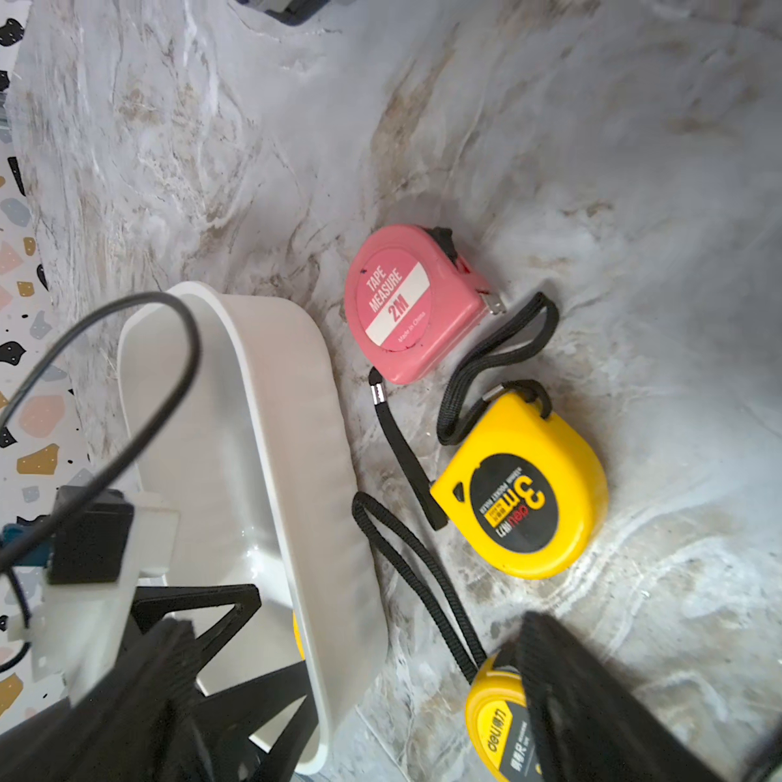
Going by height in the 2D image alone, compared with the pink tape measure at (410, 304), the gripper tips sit lower.
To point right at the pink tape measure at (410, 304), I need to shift 2.0 cm to the right and 3.5 cm up.
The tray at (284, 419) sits 12.1 cm from the gripper's fingertips.
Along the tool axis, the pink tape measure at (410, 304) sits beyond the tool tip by 11.8 cm.
